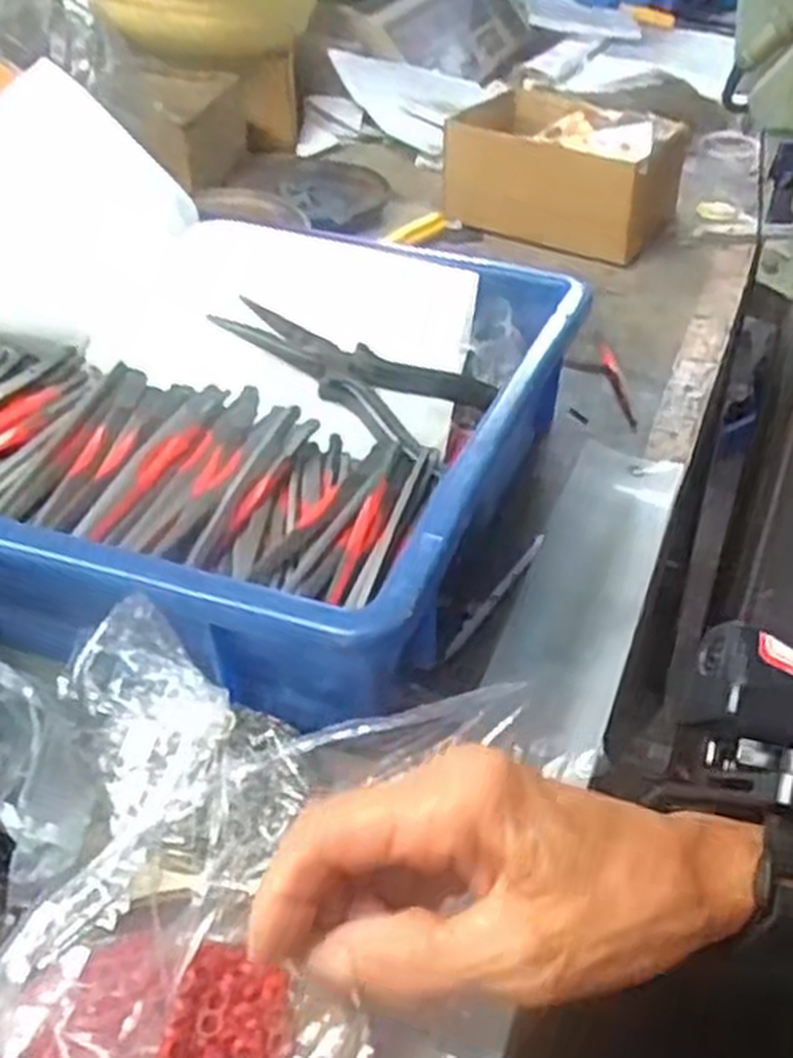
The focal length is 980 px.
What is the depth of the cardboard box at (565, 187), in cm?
70.8
